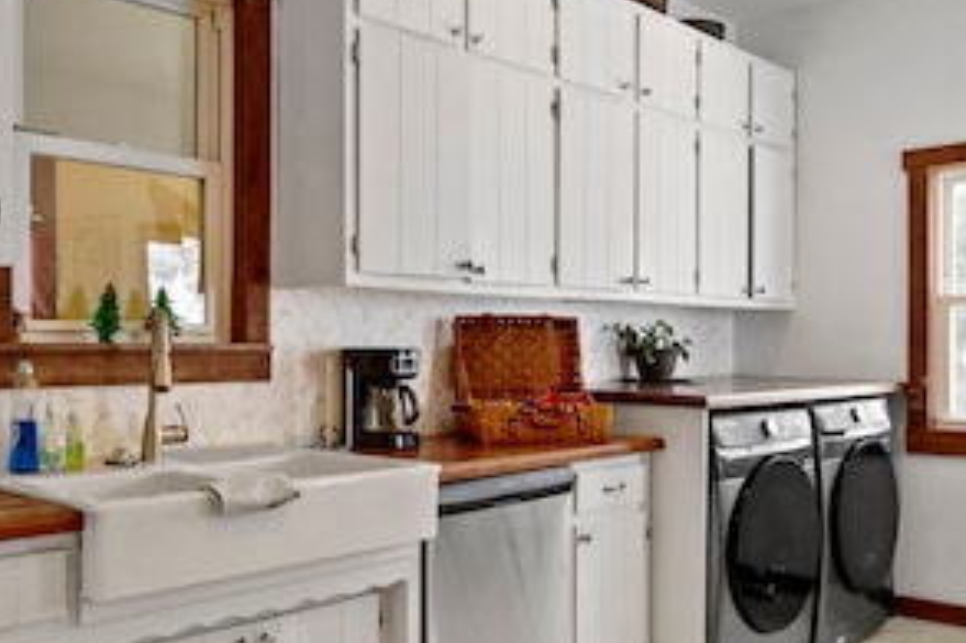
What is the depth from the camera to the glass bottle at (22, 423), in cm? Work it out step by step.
Edge pixels: (25, 358), (24, 475)
Actual span across the view ≈ 28.4 cm
Span in the image = √((25 - 24)² + (475 - 358)²) = 117 px
Focal length ≈ 1010 px
Depth = focal length × actual span / span in the image = 1010 × 28.4 / 117 = 245.2 cm
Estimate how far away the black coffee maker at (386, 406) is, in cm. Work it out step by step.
Edge pixels: (381, 346), (381, 453)
Actual span across the view ≈ 33.3 cm
Span in the image = 453 - 346 = 107 px
Depth = focal length × actual span / span in the image = 1010 × 33.3 / 107 = 314.3 cm
